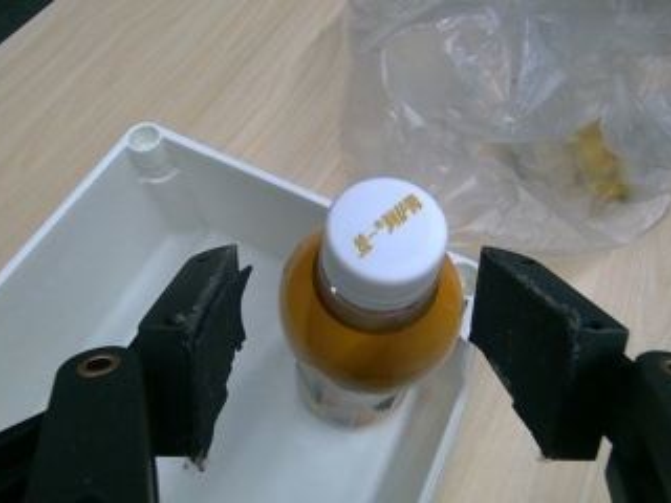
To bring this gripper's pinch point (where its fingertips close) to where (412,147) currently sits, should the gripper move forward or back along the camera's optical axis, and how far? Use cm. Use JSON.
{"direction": "forward", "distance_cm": 12.8}

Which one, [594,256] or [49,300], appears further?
[594,256]

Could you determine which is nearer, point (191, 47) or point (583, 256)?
point (583, 256)

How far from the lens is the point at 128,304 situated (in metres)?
0.271

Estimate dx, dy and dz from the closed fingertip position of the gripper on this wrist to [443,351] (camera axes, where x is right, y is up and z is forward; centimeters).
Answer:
(2.7, -2.3, 2.5)

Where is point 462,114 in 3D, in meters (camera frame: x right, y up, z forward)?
(0.062, 0.067, 0.224)

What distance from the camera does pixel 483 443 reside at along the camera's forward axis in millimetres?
242

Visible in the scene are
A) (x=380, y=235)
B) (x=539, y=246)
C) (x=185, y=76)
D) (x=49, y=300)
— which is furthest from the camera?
(x=185, y=76)

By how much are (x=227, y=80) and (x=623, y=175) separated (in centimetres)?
28.3

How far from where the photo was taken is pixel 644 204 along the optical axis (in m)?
0.271

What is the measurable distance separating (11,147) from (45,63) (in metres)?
0.087

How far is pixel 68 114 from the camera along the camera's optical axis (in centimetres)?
34.0

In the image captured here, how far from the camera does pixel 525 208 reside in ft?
0.865

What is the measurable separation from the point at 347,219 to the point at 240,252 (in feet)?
0.629

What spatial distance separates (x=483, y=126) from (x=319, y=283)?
0.140m

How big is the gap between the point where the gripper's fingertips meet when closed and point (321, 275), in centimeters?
1.1

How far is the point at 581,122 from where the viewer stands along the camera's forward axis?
25.8 cm

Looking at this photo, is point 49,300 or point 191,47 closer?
point 49,300

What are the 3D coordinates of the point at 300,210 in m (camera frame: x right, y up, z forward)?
(-0.017, 0.020, 0.226)

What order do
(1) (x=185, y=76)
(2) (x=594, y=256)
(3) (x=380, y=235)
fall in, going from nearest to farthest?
(3) (x=380, y=235) → (2) (x=594, y=256) → (1) (x=185, y=76)

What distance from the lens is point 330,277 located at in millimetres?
113

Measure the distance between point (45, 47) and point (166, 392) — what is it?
16.58 inches

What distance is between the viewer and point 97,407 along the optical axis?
0.057 metres

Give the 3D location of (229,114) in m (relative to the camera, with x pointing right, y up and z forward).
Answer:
(-0.080, 0.104, 0.342)

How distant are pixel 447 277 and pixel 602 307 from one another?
191 millimetres

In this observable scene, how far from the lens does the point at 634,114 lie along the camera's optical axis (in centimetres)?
22.6

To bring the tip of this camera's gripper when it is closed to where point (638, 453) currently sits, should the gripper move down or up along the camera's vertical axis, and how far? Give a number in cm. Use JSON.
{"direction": "down", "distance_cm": 2.1}
